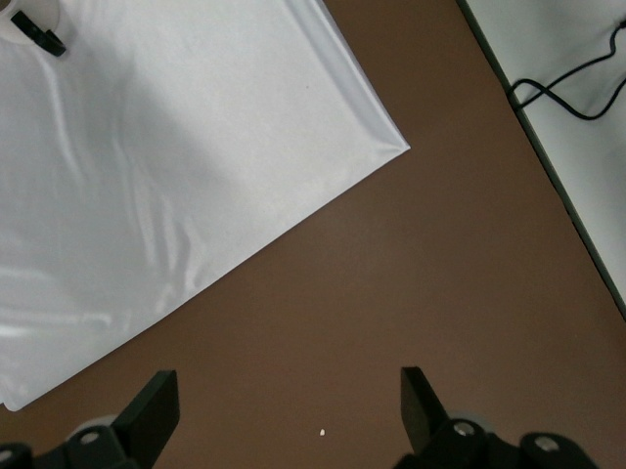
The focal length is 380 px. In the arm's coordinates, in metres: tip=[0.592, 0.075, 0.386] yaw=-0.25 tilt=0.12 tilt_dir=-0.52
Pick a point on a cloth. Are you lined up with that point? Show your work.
Cloth: pixel (148, 176)
Where the gripper would land: (274, 238)
Gap right in the picture ≈ -0.169 m
Gap up in the picture ≈ 0.090 m
Picture right, in the arm's axes = (cos(yaw), sin(yaw)) = (cos(-0.25), sin(-0.25)) = (0.969, -0.247)
Picture up, in the arm's axes = (-sin(yaw), cos(yaw)) = (0.247, 0.969)
Move = gap right × picture right + gap up × picture up = -0.169 × (0.969, -0.247) + 0.090 × (0.247, 0.969) = (-0.142, 0.129) m
Goal = tip + move = (0.592, 0.075) + (-0.142, 0.129) = (0.450, 0.204) m
Distance to move = √((-0.142)² + 0.129²) = 0.192 m
Lined up (within 0.02 m)? 0.192 ≥ 0.02, so no
